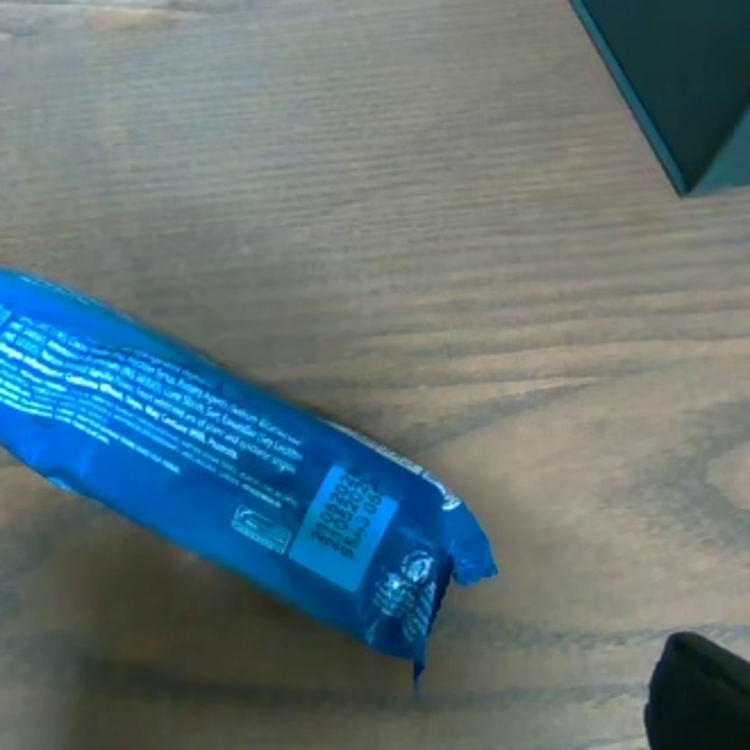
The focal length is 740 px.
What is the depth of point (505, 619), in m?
0.19
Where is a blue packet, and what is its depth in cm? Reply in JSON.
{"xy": [119, 412], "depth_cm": 17.5}
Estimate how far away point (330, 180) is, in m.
0.25
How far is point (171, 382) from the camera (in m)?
0.17
